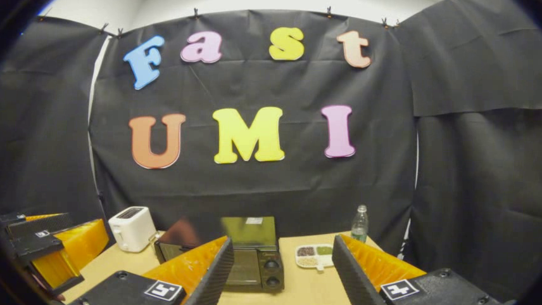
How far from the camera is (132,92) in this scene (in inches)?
33.44

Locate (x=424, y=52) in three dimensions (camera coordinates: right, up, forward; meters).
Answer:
(0.822, 0.639, 0.724)

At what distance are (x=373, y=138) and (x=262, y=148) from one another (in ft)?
1.959

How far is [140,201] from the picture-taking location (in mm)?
847

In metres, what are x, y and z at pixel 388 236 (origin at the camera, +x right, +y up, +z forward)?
(0.697, -0.565, 0.955)

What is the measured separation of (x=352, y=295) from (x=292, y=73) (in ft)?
3.547

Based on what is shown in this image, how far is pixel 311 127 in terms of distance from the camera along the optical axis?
3.290 ft

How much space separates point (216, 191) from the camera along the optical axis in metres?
0.966

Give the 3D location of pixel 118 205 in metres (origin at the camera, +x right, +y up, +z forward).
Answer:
(-0.793, -0.296, 0.782)

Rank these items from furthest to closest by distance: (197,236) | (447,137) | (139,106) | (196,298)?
(139,106), (447,137), (197,236), (196,298)

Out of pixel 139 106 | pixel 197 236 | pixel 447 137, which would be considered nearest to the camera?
pixel 197 236

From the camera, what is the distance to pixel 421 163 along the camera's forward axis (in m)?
0.877

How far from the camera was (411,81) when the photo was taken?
0.917m

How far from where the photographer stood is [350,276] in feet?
0.297

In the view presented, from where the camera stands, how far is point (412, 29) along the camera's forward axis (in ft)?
2.474

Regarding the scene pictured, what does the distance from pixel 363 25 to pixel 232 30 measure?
2.768 ft

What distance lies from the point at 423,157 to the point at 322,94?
67.8cm

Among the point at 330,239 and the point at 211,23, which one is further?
the point at 211,23

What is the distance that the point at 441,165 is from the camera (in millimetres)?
710

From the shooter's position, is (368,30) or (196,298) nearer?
(196,298)

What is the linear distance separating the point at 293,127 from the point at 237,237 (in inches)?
26.53

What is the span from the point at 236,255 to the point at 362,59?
48.70 inches
